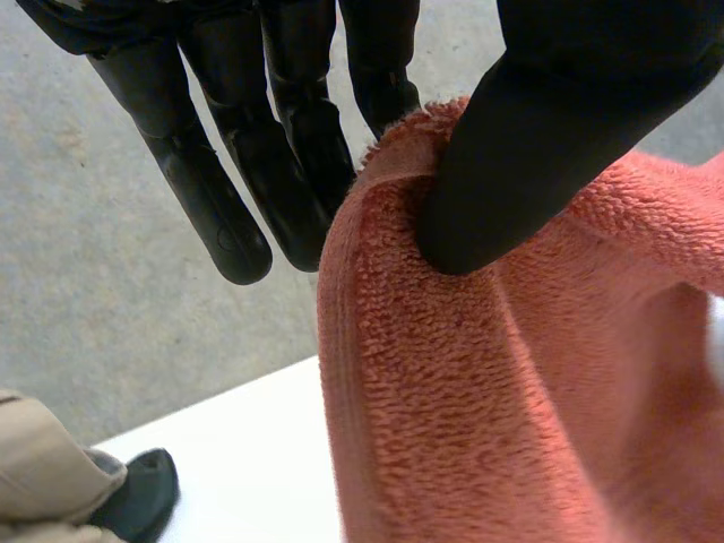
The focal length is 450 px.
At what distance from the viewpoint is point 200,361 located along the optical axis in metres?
0.674

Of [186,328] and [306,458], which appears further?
[186,328]

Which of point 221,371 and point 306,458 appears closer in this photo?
point 306,458

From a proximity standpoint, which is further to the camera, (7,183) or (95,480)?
(7,183)

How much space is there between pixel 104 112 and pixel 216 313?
12.65 inches

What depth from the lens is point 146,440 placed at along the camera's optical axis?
586 millimetres

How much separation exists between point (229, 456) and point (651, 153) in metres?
1.094

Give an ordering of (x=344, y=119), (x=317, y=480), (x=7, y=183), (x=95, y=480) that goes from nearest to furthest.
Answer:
(x=95, y=480) < (x=317, y=480) < (x=7, y=183) < (x=344, y=119)

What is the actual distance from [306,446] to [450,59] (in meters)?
0.710

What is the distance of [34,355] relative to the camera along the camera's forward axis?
592mm

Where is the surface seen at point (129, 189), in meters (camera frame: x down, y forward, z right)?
(-0.121, 0.624, -0.330)

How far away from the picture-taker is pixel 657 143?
1030 mm

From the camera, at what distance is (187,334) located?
665 millimetres

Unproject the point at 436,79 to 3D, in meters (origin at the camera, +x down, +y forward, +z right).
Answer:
(-0.355, 0.802, 0.132)

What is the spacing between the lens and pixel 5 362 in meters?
0.580

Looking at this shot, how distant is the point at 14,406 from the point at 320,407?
12.37 inches

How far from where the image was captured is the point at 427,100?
797mm

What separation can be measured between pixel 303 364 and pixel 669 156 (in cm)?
98.8

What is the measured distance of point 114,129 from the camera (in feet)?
2.010

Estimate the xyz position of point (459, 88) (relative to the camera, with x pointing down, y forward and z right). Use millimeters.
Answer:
(-347, 822, 180)

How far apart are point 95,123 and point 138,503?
0.505 m

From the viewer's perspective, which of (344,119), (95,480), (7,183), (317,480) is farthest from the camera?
(344,119)

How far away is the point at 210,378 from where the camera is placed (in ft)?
2.235
